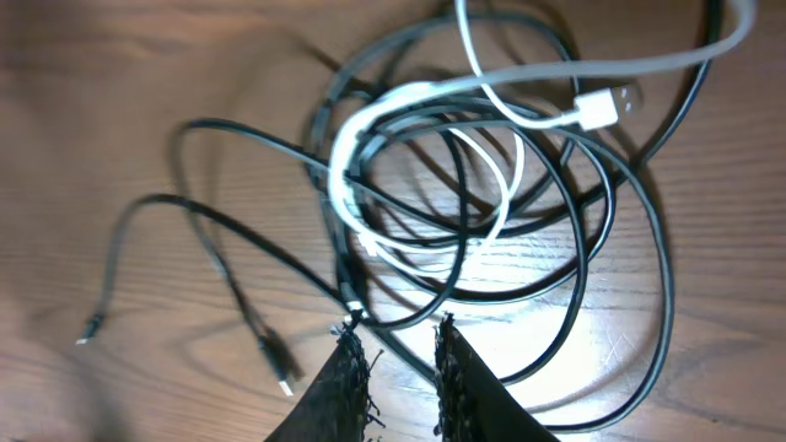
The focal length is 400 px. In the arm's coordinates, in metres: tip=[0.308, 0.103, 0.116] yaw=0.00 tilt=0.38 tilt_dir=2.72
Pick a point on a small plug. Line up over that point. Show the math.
Small plug: at (96, 319)
Spot straight below the gripper: (472, 224)
Gap right in the image ≈ -0.326 m
Gap up in the image ≈ -0.124 m
Image right, in the arm's axes = (cos(yaw), sin(yaw)) = (cos(0.00), sin(0.00)) = (1.000, 0.000)
Image up, in the arm's axes = (-sin(yaw), cos(yaw)) = (0.000, 1.000)
Move = gap right × image right + gap up × image up = -0.326 × (1.000, 0.000) + (-0.124) × (0.000, 1.000) = (-0.326, -0.124) m
Target = tip + move = (0.308, 0.103) + (-0.326, -0.124) = (-0.018, -0.021) m
Length of the move = √((-0.326)² + (-0.124)²) = 0.349 m
Already lined up (within 0.02 m)? 0.349 ≥ 0.02, so no
